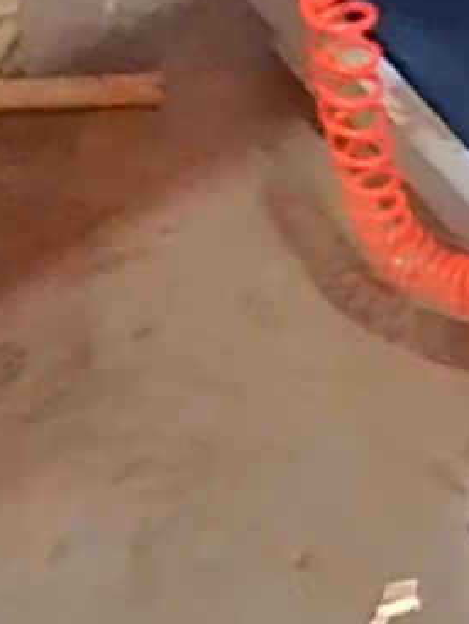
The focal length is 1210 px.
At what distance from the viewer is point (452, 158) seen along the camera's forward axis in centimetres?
132.4

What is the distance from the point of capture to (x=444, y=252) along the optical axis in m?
1.255

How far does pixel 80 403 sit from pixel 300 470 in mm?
283

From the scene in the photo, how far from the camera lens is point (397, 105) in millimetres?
1381

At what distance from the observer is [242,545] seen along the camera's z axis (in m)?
1.323

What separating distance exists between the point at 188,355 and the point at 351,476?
10.31 inches

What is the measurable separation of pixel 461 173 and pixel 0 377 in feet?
1.968

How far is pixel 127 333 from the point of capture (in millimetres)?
1509

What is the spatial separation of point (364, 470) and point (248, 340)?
0.241 m

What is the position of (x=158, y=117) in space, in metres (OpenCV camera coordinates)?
(-0.103, -0.265, 1.718)

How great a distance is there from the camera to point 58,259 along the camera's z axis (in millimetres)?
1585

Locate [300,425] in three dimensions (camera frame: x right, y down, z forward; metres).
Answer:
(0.077, 0.133, 1.414)

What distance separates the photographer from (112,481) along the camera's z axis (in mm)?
1396

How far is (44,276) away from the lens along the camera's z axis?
1572 millimetres

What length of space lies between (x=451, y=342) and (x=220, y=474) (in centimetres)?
32.5

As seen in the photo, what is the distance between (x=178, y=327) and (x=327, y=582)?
0.394 m

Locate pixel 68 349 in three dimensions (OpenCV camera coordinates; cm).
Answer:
(-20.1, 4.7, 150.5)

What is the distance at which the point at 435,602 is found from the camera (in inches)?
51.21
